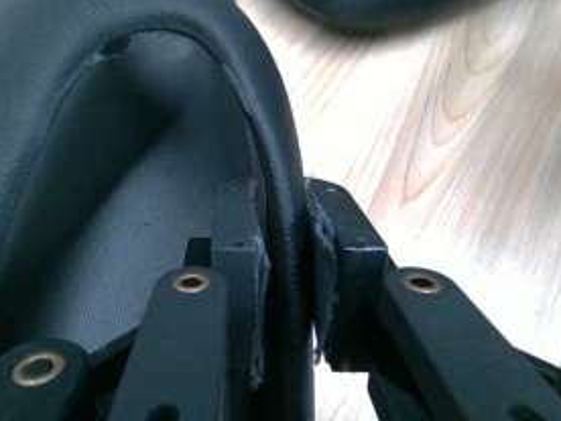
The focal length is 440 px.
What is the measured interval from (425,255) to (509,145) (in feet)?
0.235

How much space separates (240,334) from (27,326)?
0.063 meters

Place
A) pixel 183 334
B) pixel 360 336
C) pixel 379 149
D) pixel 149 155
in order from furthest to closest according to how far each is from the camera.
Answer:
1. pixel 379 149
2. pixel 149 155
3. pixel 360 336
4. pixel 183 334

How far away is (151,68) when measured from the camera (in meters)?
0.127

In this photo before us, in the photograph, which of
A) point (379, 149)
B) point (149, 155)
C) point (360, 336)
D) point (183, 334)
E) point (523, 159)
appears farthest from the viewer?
point (523, 159)

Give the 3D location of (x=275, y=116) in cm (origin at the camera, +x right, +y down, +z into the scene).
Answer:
(-0.1, -2.0, 9.4)

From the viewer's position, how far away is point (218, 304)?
0.066 meters

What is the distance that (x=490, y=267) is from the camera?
0.184 metres

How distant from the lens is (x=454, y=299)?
2.75 inches

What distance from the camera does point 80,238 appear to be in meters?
0.113

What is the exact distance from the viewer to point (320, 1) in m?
0.170

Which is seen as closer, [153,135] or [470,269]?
[153,135]

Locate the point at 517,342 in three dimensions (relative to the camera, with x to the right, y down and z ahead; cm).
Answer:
(9.0, 5.1, 17.9)

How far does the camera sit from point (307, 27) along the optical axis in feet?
0.599

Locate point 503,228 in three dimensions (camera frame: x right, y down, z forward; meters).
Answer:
(0.091, 0.008, 0.191)

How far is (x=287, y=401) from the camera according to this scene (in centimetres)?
9.2

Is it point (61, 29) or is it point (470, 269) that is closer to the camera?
point (61, 29)

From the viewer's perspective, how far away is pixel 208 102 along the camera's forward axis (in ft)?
0.415

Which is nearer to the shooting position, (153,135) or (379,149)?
(153,135)

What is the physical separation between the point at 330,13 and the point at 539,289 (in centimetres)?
13.9

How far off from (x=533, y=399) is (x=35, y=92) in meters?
0.082

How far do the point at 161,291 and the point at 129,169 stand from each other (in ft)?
0.219
